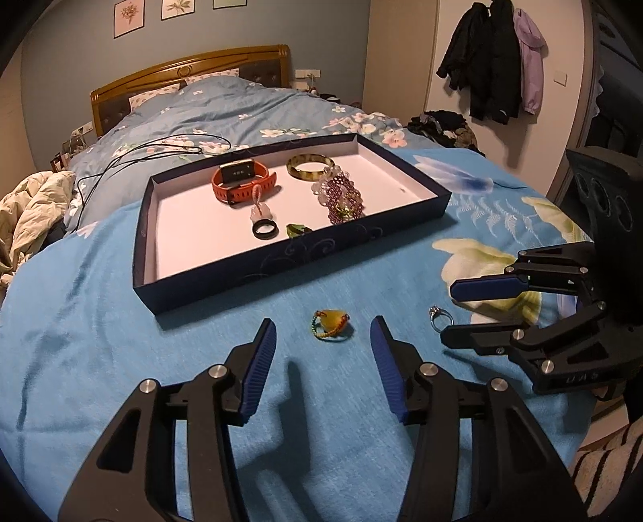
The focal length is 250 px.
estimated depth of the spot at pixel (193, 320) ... 15 cm.
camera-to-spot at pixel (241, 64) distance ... 151 cm.
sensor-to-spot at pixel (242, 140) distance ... 75 cm.
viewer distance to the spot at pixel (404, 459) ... 9 cm.
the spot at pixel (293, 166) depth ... 31 cm.
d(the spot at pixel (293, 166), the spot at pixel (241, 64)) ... 204 cm.
